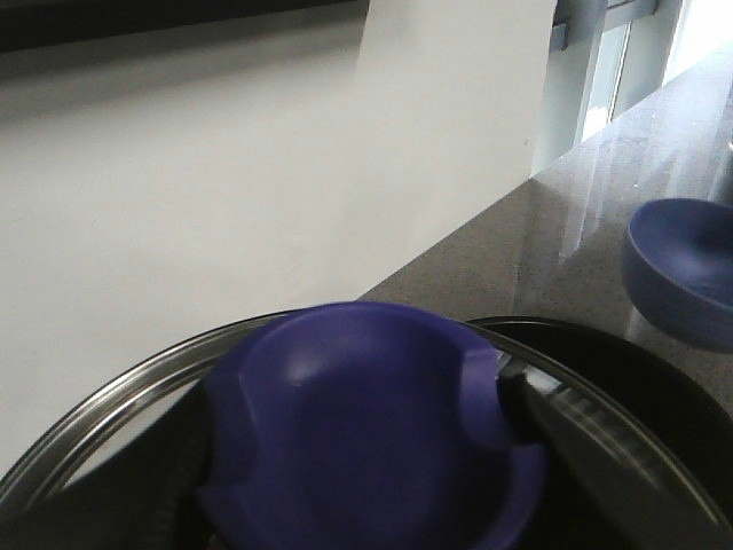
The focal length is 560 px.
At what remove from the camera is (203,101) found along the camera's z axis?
37.4 centimetres

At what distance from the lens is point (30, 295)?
327 mm

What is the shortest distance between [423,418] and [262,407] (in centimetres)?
2.8

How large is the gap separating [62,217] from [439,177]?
41.7cm

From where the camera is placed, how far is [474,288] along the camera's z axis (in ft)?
2.000

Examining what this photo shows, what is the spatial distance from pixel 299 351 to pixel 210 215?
0.319m

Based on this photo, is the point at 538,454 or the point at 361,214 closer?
the point at 538,454

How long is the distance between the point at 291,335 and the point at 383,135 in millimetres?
448

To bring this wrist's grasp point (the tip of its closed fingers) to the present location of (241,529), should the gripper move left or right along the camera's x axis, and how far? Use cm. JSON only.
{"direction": "left", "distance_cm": 1.7}

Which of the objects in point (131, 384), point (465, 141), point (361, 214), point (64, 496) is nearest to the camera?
point (64, 496)

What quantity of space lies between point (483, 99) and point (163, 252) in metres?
0.432

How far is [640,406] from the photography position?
1.031ft

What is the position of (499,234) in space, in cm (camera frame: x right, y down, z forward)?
(16.7, -2.2, 71.1)

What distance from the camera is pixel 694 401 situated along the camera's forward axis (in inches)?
11.31

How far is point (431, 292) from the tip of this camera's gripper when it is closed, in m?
0.491

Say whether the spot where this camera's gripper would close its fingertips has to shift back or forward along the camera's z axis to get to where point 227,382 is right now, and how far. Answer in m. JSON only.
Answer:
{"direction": "back", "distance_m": 0.019}

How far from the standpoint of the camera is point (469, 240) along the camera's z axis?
0.700 meters

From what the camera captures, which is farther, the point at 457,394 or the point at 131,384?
the point at 131,384

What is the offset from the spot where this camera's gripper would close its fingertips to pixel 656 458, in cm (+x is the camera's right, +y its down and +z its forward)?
(9.4, 3.4, 6.8)

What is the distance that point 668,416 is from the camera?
0.993ft

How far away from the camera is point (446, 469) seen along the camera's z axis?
9.4cm

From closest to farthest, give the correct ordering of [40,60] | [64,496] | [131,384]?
[64,496] < [131,384] < [40,60]

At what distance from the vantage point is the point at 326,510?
89mm

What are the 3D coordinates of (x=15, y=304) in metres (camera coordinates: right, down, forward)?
(-0.199, 0.030, 0.322)

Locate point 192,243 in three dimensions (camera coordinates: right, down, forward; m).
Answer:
(-0.125, -0.006, 0.404)

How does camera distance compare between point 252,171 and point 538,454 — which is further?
point 252,171

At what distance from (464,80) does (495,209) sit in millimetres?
209
